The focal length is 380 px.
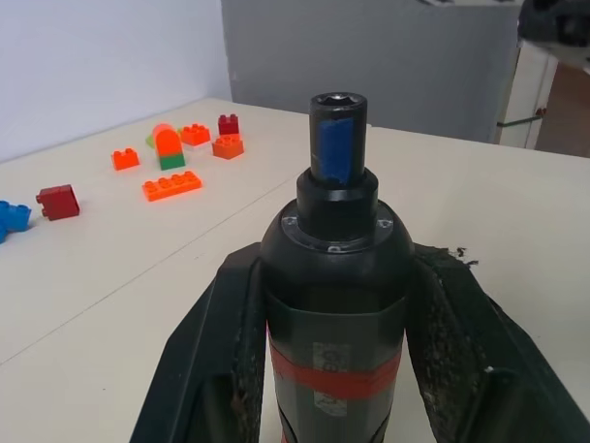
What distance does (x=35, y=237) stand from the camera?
0.37m

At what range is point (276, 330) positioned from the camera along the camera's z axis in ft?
0.27

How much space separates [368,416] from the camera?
0.298 ft

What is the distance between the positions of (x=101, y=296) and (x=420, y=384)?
26.9 cm

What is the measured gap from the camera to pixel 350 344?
0.256ft

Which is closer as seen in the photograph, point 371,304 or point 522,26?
point 371,304

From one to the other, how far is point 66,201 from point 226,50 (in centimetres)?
57.2

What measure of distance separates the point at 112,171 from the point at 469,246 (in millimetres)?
437

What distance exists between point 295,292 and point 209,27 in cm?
85.3

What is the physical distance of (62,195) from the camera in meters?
0.39

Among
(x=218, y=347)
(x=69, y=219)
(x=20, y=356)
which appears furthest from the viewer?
(x=69, y=219)

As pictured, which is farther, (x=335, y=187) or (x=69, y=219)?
(x=69, y=219)

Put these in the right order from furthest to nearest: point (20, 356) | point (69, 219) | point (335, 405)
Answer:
point (69, 219) → point (20, 356) → point (335, 405)

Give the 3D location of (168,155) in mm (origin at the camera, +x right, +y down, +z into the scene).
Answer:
(-160, -83, 488)

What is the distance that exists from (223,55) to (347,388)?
0.87m

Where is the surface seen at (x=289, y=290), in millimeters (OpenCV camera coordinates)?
(-1, 13, 75)

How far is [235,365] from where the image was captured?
0.06 meters

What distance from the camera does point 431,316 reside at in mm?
73

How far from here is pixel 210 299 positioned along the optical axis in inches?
2.76

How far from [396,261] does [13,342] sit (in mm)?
281

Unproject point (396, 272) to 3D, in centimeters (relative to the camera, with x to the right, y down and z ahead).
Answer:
(2.0, 1.0, 7.4)

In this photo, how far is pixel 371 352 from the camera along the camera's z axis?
0.263 feet
